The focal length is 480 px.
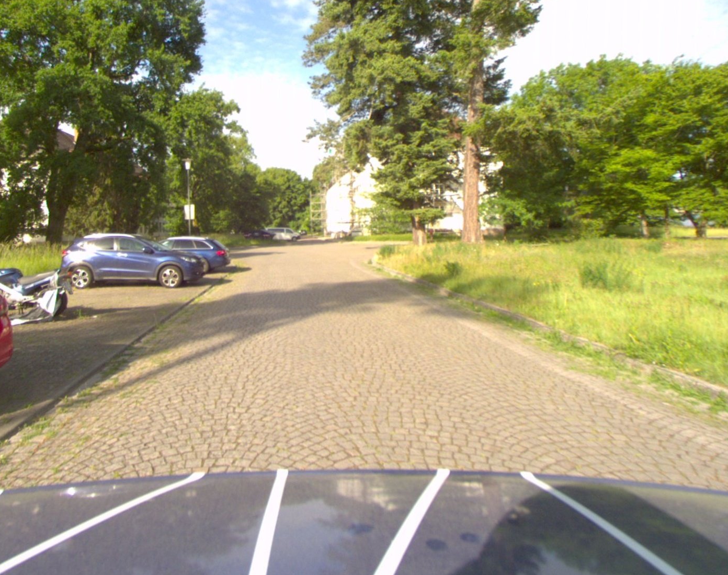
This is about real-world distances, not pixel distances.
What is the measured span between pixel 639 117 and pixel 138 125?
3206cm

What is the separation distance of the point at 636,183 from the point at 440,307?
2889cm

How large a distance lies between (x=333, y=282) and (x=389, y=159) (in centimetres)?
1382

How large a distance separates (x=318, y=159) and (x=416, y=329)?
22.9 meters

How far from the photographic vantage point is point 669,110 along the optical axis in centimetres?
3062

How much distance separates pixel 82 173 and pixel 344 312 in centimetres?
2557

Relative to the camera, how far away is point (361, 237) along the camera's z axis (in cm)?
5521

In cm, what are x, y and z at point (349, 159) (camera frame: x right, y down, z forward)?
(-106, -748, 2748)

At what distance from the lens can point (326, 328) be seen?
26.4ft

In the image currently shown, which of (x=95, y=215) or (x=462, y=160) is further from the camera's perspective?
(x=95, y=215)

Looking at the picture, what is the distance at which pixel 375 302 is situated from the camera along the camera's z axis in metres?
10.9

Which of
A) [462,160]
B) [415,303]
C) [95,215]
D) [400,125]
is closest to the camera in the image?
[415,303]

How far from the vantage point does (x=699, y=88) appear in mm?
30031

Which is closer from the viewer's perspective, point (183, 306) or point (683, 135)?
point (183, 306)

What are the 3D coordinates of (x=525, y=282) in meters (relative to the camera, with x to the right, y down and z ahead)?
(3.56, -0.18, 11.84)

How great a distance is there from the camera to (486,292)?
11.1 metres

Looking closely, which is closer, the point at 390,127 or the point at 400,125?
the point at 400,125

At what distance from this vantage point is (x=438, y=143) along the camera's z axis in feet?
81.0

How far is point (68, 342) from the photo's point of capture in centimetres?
707

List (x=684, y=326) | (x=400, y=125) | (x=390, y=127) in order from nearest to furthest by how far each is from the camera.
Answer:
(x=684, y=326), (x=400, y=125), (x=390, y=127)

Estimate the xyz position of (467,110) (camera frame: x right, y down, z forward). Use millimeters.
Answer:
(5798, -10419, 28328)

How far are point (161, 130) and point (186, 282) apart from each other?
2137 centimetres

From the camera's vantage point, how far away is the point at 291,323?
27.5 ft
